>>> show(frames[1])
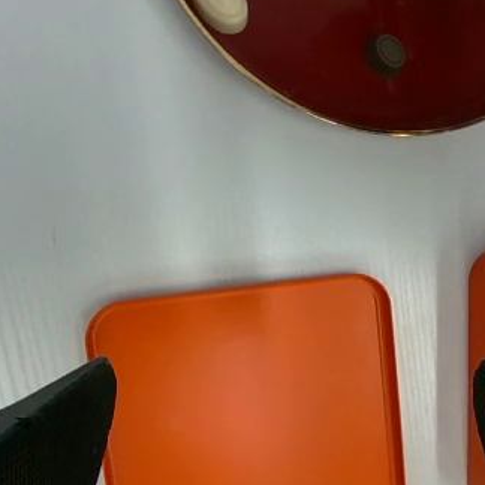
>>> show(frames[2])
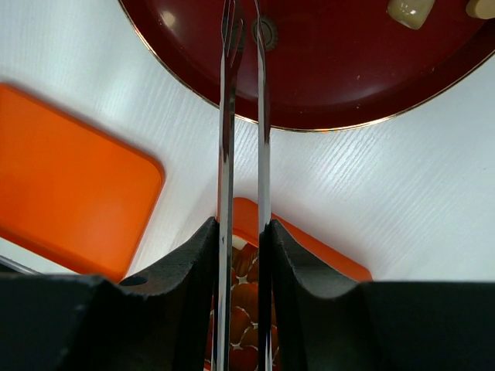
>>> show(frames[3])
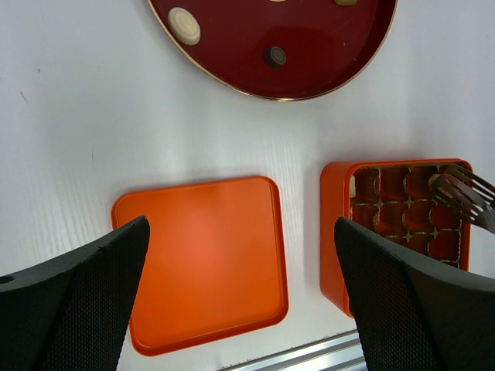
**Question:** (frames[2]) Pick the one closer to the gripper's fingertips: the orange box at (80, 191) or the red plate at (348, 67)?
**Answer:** the red plate

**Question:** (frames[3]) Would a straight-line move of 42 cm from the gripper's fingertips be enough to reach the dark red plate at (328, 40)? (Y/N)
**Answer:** Y

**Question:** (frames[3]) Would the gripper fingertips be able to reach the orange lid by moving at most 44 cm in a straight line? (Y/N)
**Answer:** Y

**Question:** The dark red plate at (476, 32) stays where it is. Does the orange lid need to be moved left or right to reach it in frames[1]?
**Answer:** right

